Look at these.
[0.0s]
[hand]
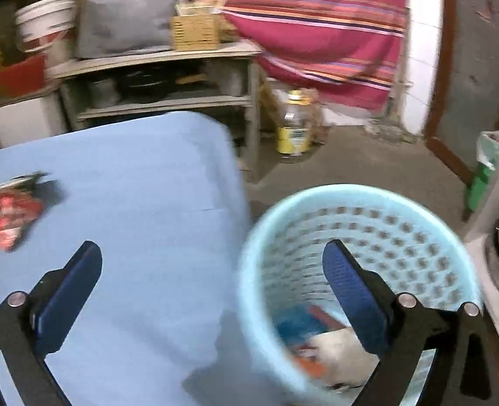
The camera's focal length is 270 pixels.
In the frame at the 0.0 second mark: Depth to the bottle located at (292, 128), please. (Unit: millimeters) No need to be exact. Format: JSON {"estimate_mm": 1189}
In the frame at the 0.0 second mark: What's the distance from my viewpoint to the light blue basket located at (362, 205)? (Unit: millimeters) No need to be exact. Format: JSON {"estimate_mm": 312}
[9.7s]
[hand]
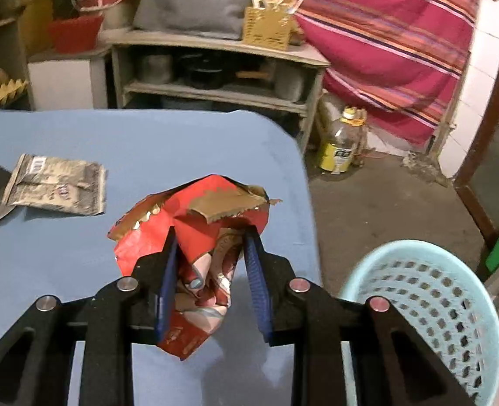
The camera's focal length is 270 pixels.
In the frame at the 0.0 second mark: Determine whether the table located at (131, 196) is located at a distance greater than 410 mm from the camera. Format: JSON {"estimate": false}
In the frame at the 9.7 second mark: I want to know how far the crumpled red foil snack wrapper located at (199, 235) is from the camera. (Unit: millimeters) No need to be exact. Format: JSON {"estimate_mm": 104}
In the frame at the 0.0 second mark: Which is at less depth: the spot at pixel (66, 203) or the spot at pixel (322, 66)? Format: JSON {"estimate": "spot at pixel (66, 203)"}
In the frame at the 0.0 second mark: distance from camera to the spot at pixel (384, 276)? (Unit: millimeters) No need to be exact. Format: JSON {"estimate_mm": 337}
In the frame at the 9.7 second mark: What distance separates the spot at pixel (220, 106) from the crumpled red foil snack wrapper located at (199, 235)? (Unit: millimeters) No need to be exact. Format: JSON {"estimate_mm": 1030}
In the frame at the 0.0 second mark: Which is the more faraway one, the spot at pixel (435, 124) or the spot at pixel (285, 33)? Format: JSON {"estimate": "spot at pixel (435, 124)"}
